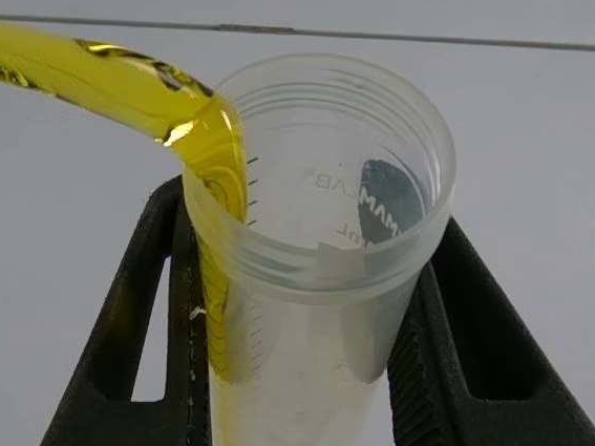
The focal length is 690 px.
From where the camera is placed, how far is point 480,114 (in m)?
0.396

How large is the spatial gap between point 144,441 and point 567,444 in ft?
0.198

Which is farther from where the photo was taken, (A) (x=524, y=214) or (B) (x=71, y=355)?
(A) (x=524, y=214)

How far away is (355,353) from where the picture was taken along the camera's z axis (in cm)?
13.2

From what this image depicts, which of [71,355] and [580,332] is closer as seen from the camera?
[71,355]

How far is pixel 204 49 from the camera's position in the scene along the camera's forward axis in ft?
1.295

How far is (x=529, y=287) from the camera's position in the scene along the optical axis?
0.362m

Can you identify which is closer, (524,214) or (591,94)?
(524,214)

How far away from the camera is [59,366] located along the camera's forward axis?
0.318 metres

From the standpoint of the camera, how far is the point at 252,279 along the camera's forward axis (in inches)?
4.63

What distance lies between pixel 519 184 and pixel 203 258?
29.1 centimetres

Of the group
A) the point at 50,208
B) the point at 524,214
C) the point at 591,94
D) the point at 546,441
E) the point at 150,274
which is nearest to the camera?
the point at 546,441

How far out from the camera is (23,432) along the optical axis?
1.000 ft

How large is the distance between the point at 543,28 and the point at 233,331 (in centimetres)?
35.2

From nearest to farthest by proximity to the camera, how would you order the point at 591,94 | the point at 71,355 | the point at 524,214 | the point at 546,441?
the point at 546,441, the point at 71,355, the point at 524,214, the point at 591,94

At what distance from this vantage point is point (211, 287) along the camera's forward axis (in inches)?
5.04

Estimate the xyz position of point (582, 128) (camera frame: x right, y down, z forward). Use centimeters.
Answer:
(15.8, -5.3, 39.7)

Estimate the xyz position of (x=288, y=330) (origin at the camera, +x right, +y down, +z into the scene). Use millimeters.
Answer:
(-2, 19, 124)

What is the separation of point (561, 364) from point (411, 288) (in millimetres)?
254

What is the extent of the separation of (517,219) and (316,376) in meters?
0.266

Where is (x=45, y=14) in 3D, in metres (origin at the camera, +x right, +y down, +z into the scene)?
(-0.150, -0.124, 0.392)

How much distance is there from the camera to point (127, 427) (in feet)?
0.325
